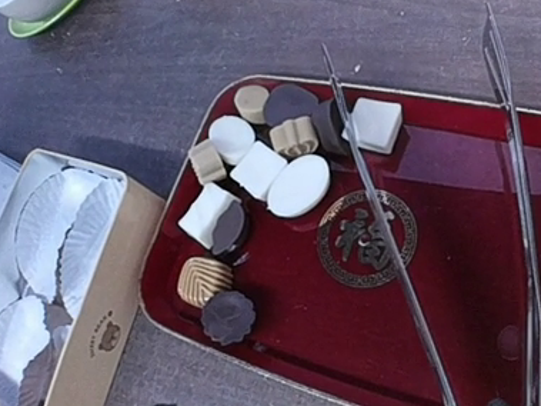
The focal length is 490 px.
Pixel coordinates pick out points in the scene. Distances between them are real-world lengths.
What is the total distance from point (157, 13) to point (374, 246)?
0.973ft

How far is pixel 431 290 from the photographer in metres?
0.23

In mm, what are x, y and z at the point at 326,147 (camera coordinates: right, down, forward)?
(32, -31, 274)

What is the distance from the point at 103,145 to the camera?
1.218 ft

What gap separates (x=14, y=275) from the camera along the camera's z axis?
0.33m

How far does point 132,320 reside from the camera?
296 mm

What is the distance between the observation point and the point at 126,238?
0.901ft

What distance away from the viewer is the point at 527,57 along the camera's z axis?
0.838ft

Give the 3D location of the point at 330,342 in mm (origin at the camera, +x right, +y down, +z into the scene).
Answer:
(30, 72, 243)

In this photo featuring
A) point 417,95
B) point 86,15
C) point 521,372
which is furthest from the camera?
point 86,15

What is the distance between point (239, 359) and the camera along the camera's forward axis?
24.5 cm

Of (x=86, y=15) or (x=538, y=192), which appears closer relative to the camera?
(x=538, y=192)

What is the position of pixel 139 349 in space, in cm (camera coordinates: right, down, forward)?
(-8.3, 9.2, 29.0)

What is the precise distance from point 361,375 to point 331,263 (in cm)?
6.2

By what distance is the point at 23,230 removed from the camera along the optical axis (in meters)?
0.33

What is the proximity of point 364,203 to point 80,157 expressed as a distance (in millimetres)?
241

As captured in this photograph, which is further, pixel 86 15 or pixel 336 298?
pixel 86 15

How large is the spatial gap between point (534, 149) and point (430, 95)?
0.07 m

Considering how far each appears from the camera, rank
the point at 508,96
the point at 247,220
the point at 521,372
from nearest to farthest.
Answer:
the point at 521,372, the point at 508,96, the point at 247,220

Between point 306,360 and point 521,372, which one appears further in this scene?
point 306,360

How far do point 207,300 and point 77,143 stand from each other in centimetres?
20.6

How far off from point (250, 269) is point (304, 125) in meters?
0.09

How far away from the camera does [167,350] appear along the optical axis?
281 millimetres
